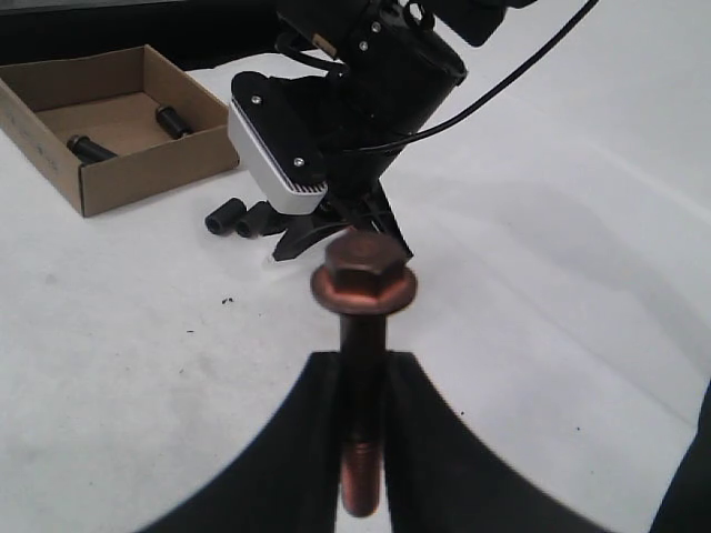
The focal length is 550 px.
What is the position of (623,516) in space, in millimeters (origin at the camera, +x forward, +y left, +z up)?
(347, -168, -172)

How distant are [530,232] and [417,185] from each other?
0.405ft

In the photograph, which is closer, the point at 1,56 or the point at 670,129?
the point at 1,56

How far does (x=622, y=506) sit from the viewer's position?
35.1cm

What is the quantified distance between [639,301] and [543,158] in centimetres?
23.3

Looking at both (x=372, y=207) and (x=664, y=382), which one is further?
(x=664, y=382)

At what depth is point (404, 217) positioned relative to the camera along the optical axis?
1.709ft

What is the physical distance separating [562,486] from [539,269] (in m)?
0.212

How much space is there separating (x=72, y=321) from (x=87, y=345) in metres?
0.022

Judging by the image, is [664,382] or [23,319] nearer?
[23,319]

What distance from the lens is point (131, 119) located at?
0.526m

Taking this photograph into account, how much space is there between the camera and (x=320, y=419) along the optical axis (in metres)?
0.087

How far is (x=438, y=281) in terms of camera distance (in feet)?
1.529

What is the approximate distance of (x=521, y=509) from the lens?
0.064m

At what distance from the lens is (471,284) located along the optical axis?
18.61 inches

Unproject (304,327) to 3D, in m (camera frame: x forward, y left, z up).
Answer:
(0.394, 0.037, -0.060)

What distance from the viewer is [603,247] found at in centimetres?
56.7

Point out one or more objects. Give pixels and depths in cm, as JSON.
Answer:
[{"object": "copper bolt", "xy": [363, 334], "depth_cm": 10.4}, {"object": "sleeves", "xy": [239, 217], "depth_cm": 44.5}, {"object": "cardboard box", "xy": [157, 171], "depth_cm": 44.4}]
